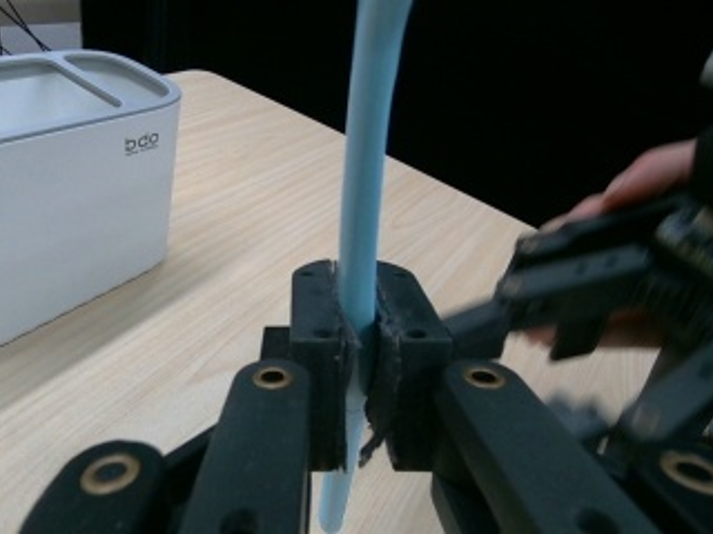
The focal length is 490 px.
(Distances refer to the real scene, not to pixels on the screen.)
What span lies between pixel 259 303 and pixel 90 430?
0.402ft

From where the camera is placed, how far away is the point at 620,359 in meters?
0.369

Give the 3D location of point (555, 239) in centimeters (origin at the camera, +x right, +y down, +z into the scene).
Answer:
(7.1, -1.0, 18.0)

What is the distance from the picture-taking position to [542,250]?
0.589 ft

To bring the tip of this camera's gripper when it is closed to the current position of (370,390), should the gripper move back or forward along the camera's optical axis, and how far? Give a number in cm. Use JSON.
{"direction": "back", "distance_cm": 2.3}

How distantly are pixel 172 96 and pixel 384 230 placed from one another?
0.217 m

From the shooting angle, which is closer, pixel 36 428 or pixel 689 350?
pixel 689 350

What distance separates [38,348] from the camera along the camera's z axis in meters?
0.230

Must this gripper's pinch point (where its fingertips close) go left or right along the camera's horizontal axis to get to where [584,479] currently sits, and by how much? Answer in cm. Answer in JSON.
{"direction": "right", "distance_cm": 2.5}

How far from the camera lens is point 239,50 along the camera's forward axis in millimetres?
1030

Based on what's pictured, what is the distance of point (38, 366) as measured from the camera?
0.731 feet

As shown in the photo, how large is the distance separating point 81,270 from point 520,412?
242 millimetres

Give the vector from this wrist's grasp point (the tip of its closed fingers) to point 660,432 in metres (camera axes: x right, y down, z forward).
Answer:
(0.074, 0.033, 0.009)

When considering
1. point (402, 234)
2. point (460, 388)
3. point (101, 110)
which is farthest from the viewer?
point (402, 234)

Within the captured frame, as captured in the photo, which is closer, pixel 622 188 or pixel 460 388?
pixel 460 388

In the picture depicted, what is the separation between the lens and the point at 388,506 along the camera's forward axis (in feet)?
0.741

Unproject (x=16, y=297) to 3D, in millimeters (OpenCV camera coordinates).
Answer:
(-160, 14, 213)

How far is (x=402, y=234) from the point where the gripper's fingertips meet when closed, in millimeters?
307

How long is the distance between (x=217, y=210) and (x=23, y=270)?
0.558ft

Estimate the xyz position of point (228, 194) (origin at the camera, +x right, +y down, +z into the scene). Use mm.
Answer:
(-105, -59, 386)

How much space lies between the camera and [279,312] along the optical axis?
30.2cm

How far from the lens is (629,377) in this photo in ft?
1.165

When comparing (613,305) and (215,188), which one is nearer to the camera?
(613,305)

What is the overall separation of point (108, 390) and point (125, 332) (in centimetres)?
3.8

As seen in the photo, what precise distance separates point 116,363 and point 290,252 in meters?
0.149

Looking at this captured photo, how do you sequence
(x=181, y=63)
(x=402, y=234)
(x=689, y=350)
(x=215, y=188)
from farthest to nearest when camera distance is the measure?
(x=181, y=63)
(x=402, y=234)
(x=215, y=188)
(x=689, y=350)

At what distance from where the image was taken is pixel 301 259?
34.9 cm
